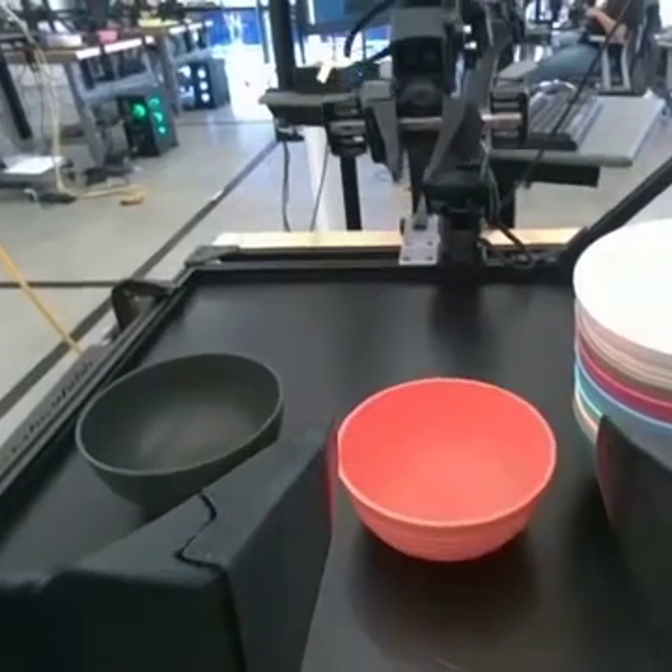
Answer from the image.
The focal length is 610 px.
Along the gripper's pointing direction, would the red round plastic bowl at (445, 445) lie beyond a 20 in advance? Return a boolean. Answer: False
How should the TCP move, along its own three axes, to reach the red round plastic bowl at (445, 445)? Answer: Right 0.5 in; down 7.2 in; forward 12.8 in
